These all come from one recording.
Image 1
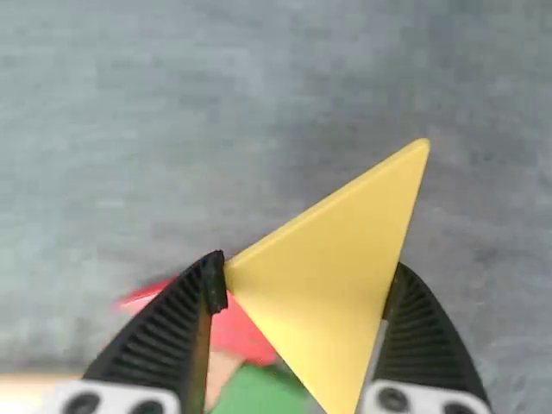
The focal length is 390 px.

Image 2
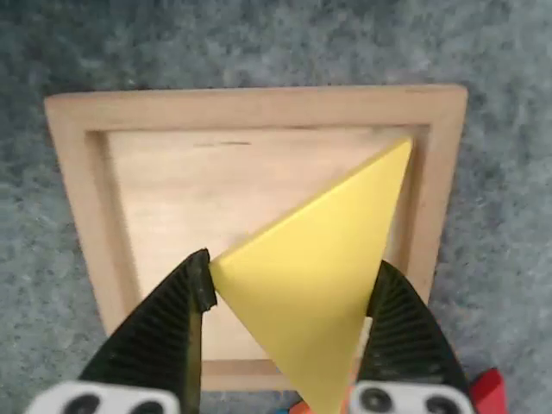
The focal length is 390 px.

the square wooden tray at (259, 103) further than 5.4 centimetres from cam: Yes.
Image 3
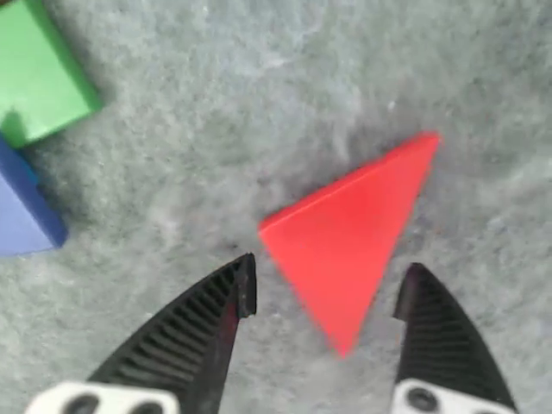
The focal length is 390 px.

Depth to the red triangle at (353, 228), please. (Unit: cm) 14.1 centimetres.
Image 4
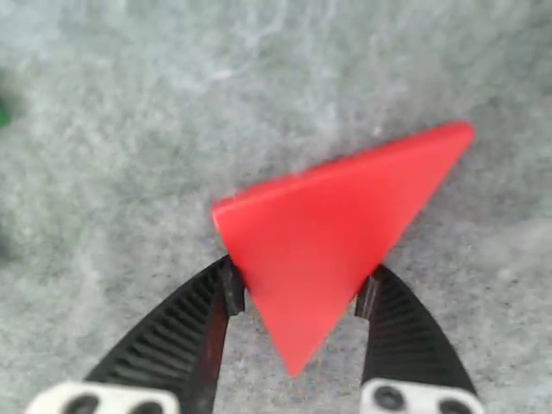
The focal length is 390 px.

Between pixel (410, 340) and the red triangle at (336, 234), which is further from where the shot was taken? The red triangle at (336, 234).
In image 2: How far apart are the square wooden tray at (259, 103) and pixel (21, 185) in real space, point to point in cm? 8.8 centimetres.
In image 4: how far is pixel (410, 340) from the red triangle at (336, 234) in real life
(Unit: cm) 3.6 centimetres.
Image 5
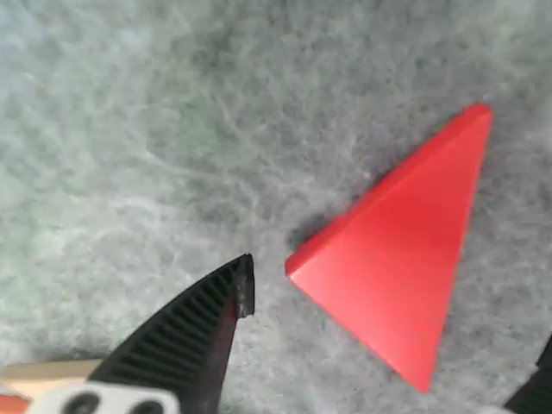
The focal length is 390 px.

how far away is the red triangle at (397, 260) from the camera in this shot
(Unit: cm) 11.4 centimetres.
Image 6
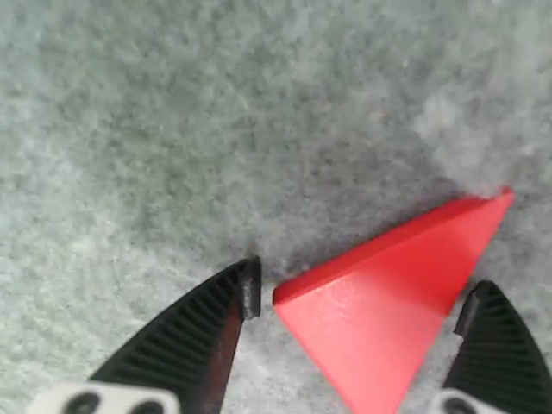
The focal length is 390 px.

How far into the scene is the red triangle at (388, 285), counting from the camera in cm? 10.2 centimetres.
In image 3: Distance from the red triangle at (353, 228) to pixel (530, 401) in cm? 13.6 centimetres.
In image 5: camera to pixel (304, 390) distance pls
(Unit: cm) 15.1 centimetres.
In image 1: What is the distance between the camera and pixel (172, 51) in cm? 14.1 centimetres.
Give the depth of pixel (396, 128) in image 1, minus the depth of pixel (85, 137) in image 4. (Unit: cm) 3.7 centimetres.
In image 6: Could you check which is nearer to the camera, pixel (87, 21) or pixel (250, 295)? Pixel (87, 21).
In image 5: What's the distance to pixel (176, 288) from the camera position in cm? 13.3 centimetres.
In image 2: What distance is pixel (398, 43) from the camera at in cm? 11.9 centimetres.
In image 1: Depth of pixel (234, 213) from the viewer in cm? 15.7 centimetres.
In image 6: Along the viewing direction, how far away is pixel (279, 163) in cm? 10.1 centimetres.
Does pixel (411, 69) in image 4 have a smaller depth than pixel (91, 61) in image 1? Yes.
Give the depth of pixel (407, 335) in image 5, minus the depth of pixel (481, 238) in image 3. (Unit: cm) -2.8 centimetres.
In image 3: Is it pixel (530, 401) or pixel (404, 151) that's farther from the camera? Pixel (530, 401).
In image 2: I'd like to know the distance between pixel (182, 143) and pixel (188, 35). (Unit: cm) 3.3 centimetres.
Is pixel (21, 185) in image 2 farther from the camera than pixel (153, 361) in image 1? Yes.
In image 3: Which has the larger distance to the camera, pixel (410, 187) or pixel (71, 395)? Pixel (410, 187).
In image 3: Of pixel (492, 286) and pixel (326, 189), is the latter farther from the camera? No.
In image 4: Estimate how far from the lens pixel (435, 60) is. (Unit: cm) 9.5 centimetres.
